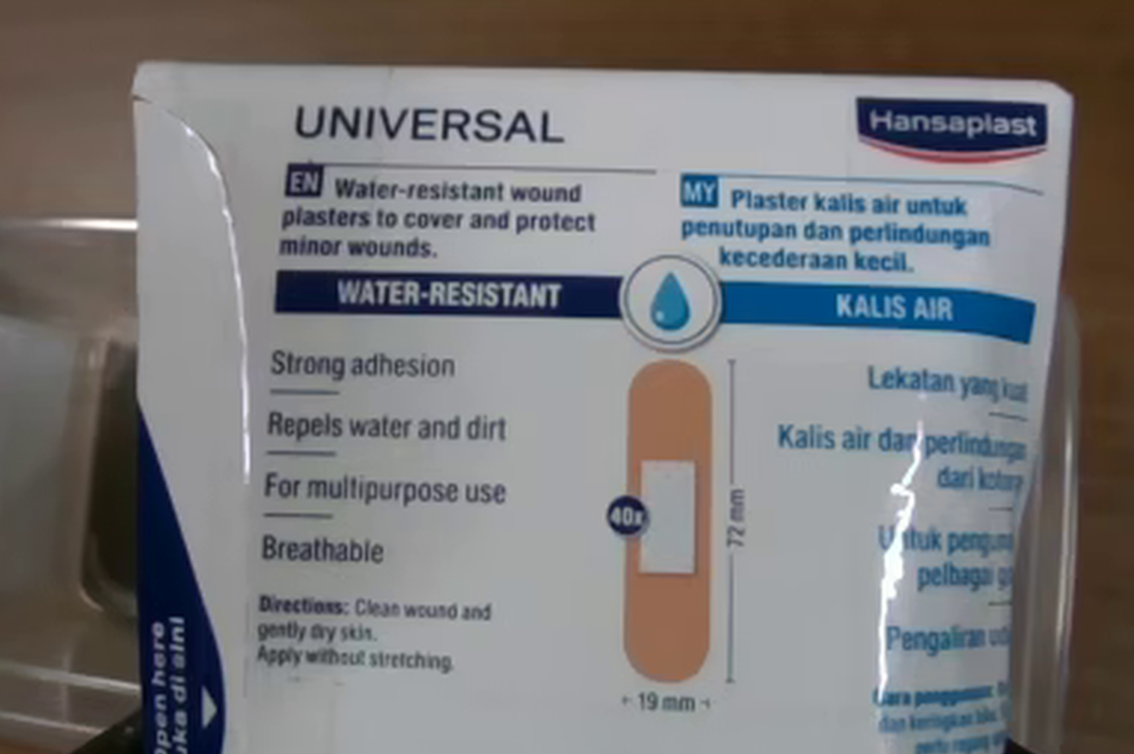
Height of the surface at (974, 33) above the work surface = 0.000 meters.
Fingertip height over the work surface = 0.214 meters.
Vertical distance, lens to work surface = 0.310 meters.
